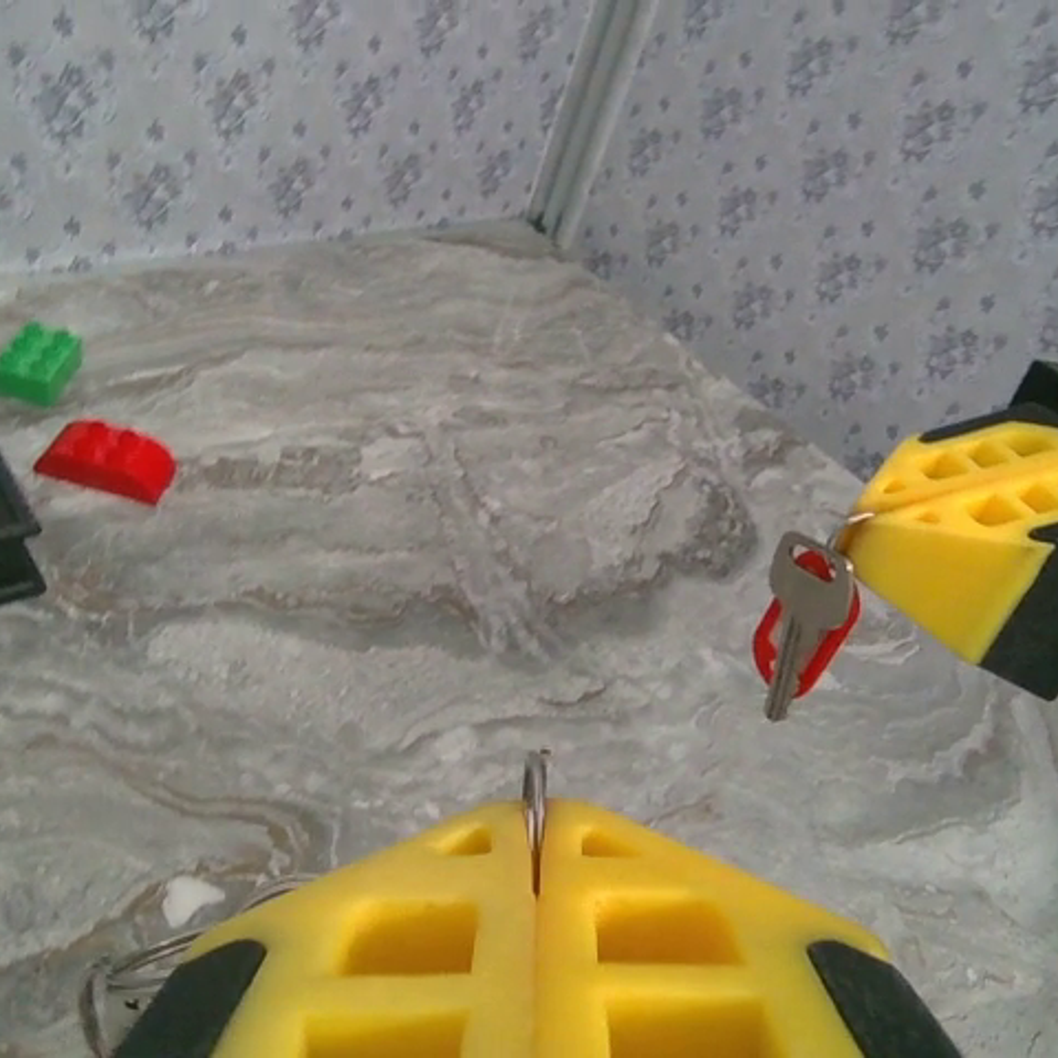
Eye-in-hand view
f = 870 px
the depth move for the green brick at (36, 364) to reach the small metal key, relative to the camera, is closer
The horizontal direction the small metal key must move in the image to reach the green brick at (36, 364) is left.
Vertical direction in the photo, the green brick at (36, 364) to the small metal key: down.
